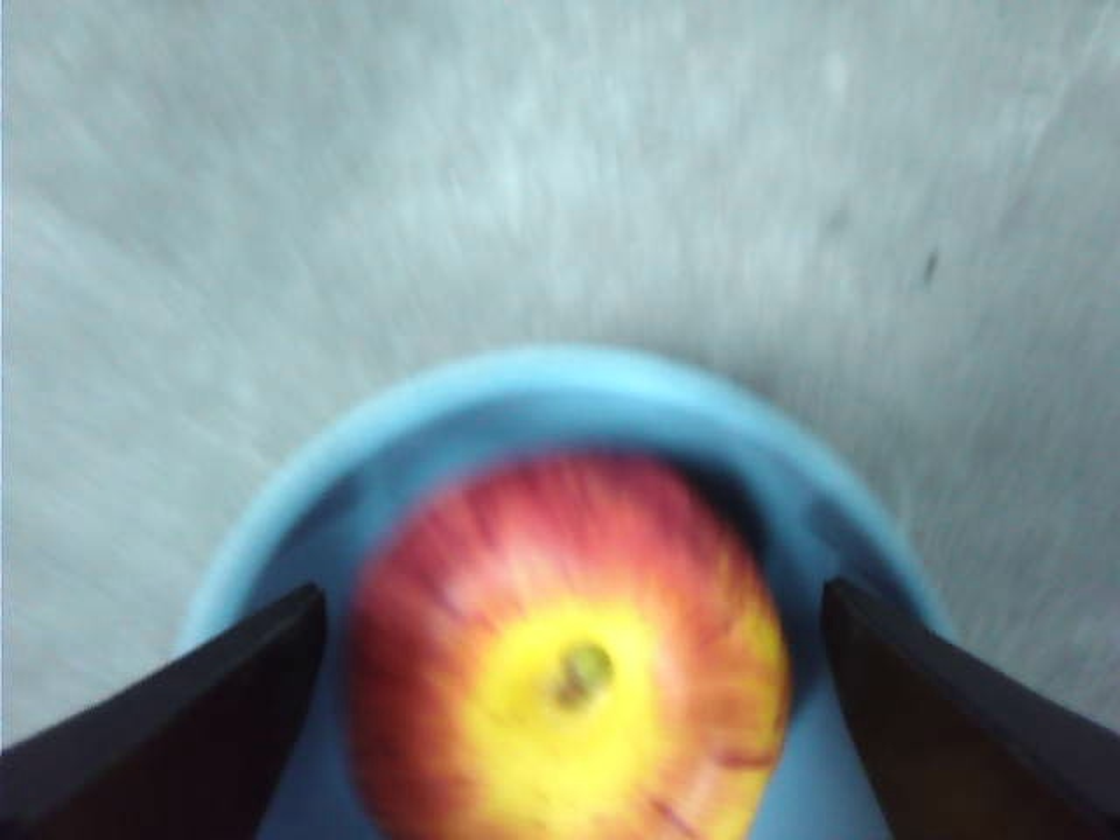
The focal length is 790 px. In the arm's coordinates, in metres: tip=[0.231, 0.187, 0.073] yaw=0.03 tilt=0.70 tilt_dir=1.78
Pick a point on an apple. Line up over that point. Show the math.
Apple: at (569, 676)
Spot straight below the gripper: (580, 607)
Offset right in the image: about 0.000 m
Offset up in the image: about -0.010 m
Image right, in the arm's axes = (cos(yaw), sin(yaw)) = (cos(0.03), sin(0.03)) = (1.000, 0.030)
Image up, in the arm's axes = (-sin(yaw), cos(yaw)) = (-0.030, 1.000)
Move = offset right * image right + offset up * image up = 0.000 * (1.000, 0.030) + (-0.010) * (-0.030, 1.000) = (0.000, -0.010) m
Goal = tip + move = (0.231, 0.187) + (0.000, -0.010) = (0.231, 0.177) m
Length of the move = sqrt(0.000^2 + (-0.010)^2) = 0.010 m
Already lined up (within 0.02 m)? 0.010 < 0.02, so yes
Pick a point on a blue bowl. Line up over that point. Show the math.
Blue bowl: at (525, 410)
Spot straight below the gripper: (580, 607)
Offset right in the image: about -0.010 m
Offset up in the image: about 0.033 m
Image right, in the arm's axes = (cos(yaw), sin(yaw)) = (cos(0.03), sin(0.03)) = (1.000, 0.030)
Image up, in the arm's axes = (-sin(yaw), cos(yaw)) = (-0.030, 1.000)
Move = offset right * image right + offset up * image up = -0.010 * (1.000, 0.030) + 0.033 * (-0.030, 1.000) = (-0.011, 0.033) m
Goal = tip + move = (0.231, 0.187) + (-0.011, 0.033) = (0.220, 0.220) m
Length of the move = sqrt((-0.011)^2 + 0.033^2) = 0.035 m
Already lined up (within 0.02 m)? 0.035 >= 0.02, so no
